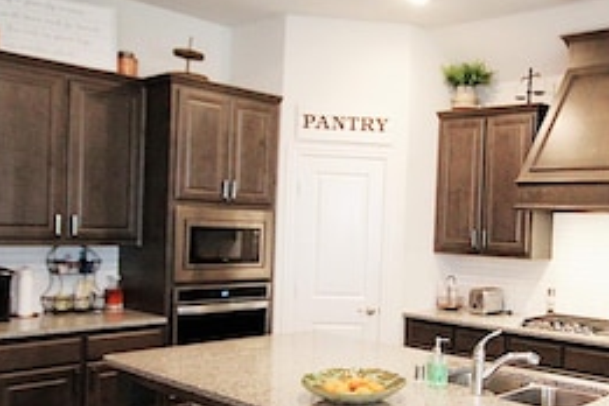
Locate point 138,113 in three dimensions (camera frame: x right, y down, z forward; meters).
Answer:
(-1.02, -0.58, 4.89)

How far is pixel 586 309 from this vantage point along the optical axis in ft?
13.7

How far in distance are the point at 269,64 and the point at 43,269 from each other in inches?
81.2

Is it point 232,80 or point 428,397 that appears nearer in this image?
point 428,397

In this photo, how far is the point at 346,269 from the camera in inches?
199

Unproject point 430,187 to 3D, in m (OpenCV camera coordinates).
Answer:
(0.97, -0.11, 5.05)

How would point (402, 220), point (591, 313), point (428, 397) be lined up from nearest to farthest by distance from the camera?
point (428, 397) → point (591, 313) → point (402, 220)

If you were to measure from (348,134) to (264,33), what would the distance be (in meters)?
1.00

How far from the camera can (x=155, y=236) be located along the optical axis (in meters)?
4.72

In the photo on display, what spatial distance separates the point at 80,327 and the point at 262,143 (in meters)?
1.69

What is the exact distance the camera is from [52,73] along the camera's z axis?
4555 millimetres

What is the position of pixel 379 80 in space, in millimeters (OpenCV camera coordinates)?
(587, -904, 5095)

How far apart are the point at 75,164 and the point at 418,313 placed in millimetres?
2369

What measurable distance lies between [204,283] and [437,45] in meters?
2.42

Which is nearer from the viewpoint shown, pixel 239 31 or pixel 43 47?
pixel 43 47

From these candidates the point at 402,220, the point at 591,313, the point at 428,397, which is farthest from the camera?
the point at 402,220

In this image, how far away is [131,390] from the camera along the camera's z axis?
3.11 metres

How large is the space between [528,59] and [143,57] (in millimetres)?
2755

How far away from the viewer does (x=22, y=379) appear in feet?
13.3

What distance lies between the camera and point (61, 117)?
459cm

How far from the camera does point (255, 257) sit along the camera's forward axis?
4.97 metres

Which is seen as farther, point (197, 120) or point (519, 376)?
point (197, 120)

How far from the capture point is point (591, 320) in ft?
13.3
